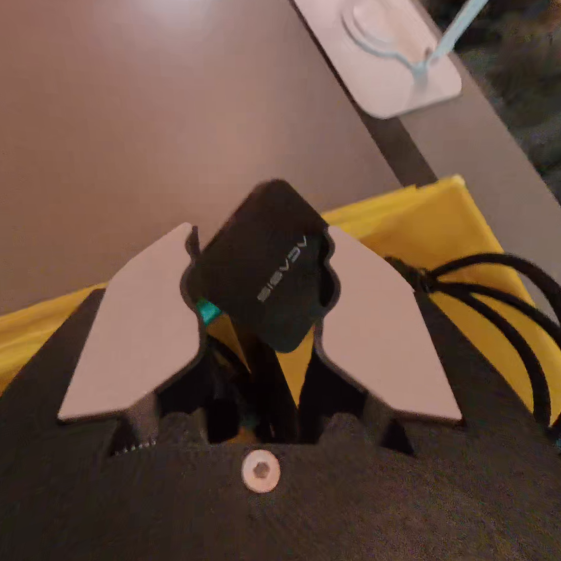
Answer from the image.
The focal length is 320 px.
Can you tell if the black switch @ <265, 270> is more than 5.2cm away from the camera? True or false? True.
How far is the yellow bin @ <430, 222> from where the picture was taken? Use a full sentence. The estimated depth of the yellow bin @ <430, 222> from the camera is 22.2cm.
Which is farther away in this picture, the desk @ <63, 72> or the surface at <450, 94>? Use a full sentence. Given the desk @ <63, 72> and the surface at <450, 94>, the farther one from the lens is the surface at <450, 94>.
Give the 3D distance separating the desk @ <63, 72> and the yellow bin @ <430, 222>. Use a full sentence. The distance of the desk @ <63, 72> from the yellow bin @ <430, 222> is about 30.4cm.
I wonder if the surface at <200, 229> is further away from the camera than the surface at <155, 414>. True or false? True.
